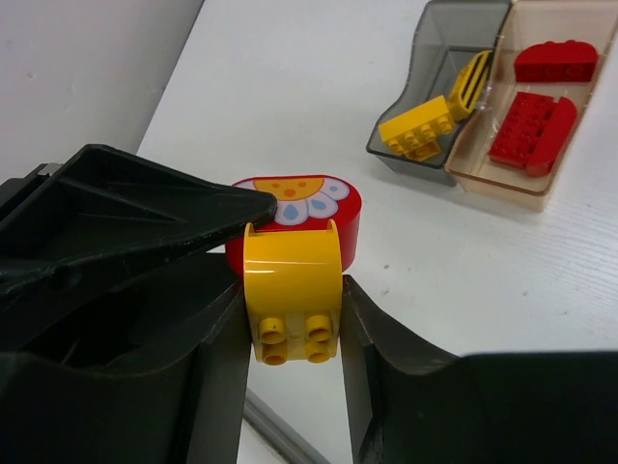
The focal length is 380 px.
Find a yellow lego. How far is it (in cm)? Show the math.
Location: (293, 268)
Edge pixels: (245, 295), (342, 290)
Size in the image = √((342 − 245)² + (295 − 290)²) = 97 px
Actual size ≈ 3.2 cm
Distance = focal length × actual size ÷ size in the image = 380 × 3.2 ÷ 97 = 12.5 cm
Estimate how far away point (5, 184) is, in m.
0.147
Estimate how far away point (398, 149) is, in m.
0.365
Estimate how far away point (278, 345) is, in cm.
13.9
